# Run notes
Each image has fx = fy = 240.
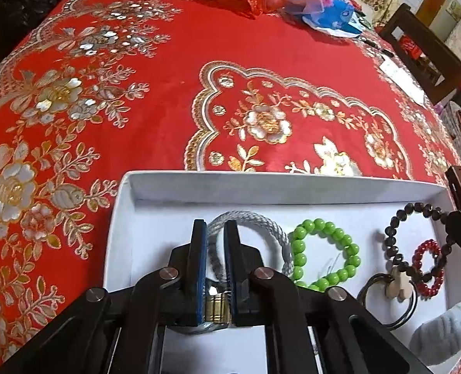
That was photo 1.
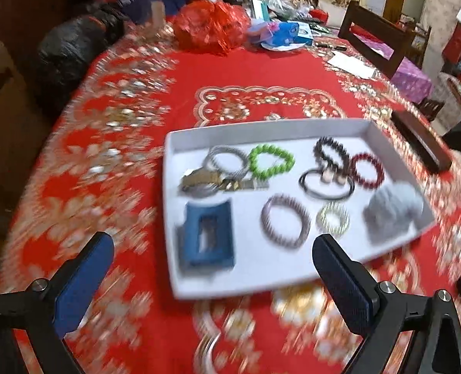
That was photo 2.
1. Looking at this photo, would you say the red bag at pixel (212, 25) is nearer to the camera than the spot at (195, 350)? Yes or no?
no
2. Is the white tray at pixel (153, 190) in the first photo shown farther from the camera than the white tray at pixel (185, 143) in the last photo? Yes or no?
no
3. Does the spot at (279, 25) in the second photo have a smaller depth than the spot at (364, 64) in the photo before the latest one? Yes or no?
no
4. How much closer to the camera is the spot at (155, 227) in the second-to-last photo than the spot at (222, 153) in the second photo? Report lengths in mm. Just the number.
184
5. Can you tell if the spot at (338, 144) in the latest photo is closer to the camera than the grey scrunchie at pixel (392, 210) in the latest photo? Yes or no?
no
